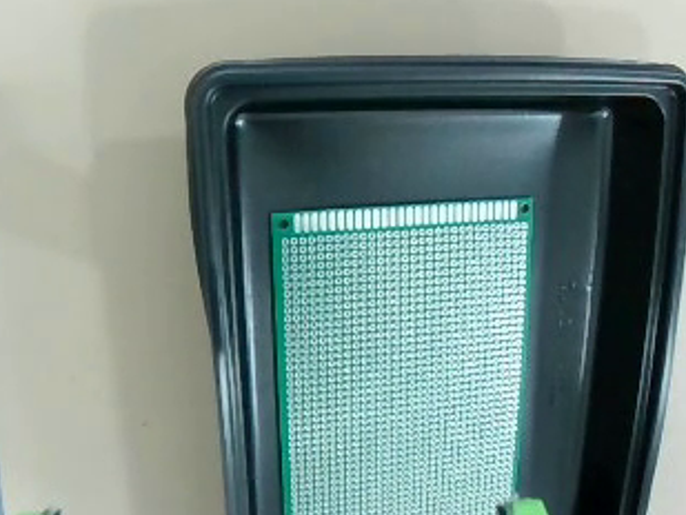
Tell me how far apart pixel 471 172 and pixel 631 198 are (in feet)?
0.162

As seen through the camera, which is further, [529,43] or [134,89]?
[529,43]

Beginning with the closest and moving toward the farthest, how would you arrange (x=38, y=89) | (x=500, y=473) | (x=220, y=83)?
(x=220, y=83) < (x=38, y=89) < (x=500, y=473)

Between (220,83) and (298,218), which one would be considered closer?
(220,83)

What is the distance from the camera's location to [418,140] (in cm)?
22.4

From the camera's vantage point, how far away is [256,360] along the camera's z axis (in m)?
0.229

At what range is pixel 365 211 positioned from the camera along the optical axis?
0.741 ft

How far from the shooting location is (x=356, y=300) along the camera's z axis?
0.232 metres

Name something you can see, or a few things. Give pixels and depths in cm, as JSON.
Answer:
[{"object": "tray", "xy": [438, 87], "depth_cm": 19.2}]

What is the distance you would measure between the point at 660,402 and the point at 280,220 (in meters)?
0.127

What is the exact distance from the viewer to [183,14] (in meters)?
0.204

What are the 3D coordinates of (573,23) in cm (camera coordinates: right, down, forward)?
(7.1, -7.1, 23.1)

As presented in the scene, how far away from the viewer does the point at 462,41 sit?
22.4 centimetres

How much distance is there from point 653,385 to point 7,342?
0.628 ft

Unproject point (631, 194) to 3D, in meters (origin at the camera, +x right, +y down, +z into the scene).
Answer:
(0.086, -0.019, 0.229)

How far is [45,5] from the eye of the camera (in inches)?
7.65

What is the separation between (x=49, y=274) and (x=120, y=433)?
0.053m

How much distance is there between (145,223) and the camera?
8.44 inches
